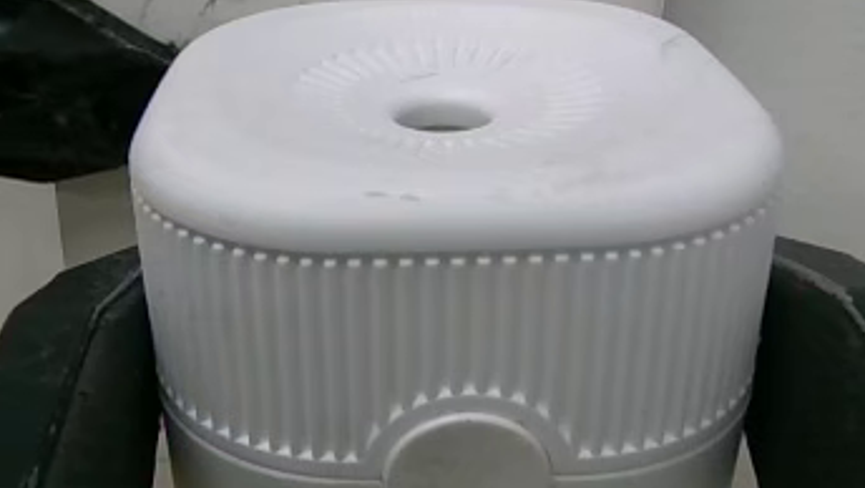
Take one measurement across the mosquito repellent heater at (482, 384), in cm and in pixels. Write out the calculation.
Real size ≈ 5.0 cm
Edge pixels: (159, 384), (753, 384)
Size in the image = 753 - 159 = 594 px
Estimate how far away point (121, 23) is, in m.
0.12
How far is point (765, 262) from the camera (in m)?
0.08
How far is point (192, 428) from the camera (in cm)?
8.1
